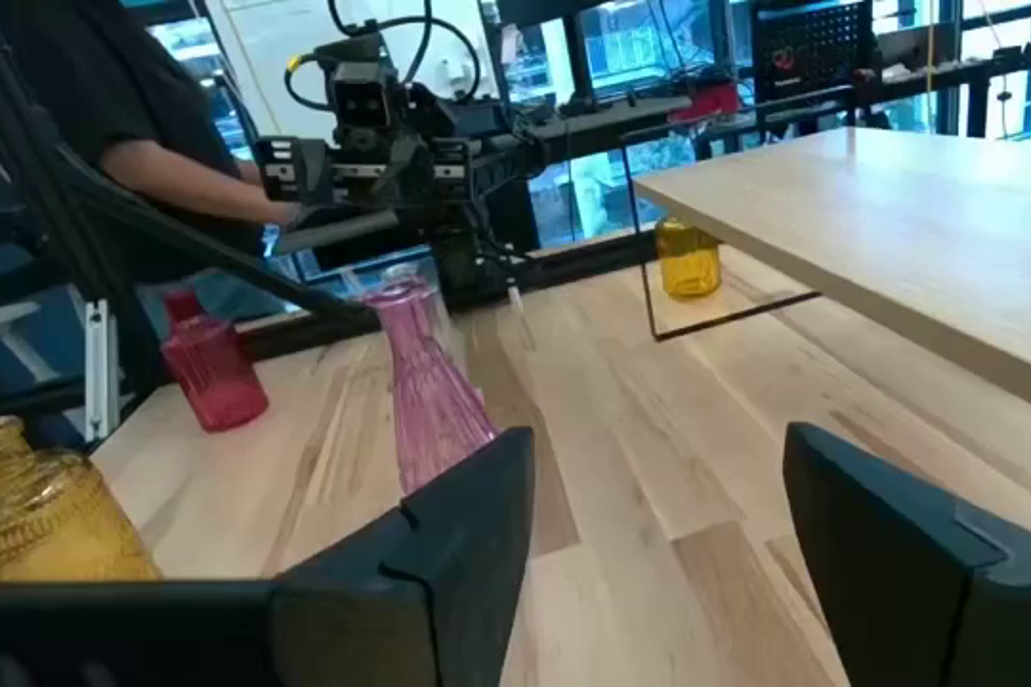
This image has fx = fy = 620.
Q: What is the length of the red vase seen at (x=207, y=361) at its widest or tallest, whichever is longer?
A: Roughly 12.7 cm.
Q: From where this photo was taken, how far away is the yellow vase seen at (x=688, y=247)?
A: The camera is 61.3 cm from the yellow vase seen at (x=688, y=247).
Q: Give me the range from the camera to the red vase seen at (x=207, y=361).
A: 53.4 cm from the camera.
